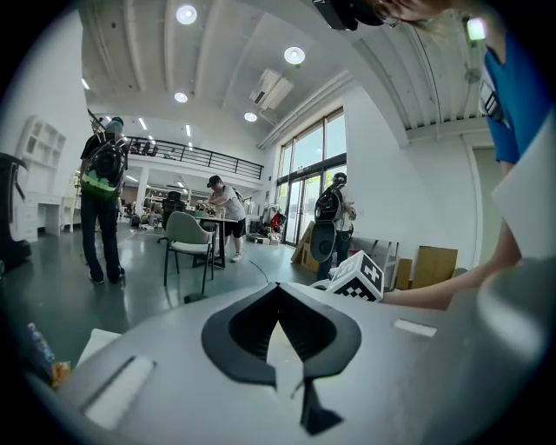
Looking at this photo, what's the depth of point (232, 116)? 5.2 metres
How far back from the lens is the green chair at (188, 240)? 1.1 metres
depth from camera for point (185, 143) 4.8 metres
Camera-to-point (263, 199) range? 6.1 metres
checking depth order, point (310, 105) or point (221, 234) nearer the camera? point (221, 234)
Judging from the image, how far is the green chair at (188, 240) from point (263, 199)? 5.1 metres
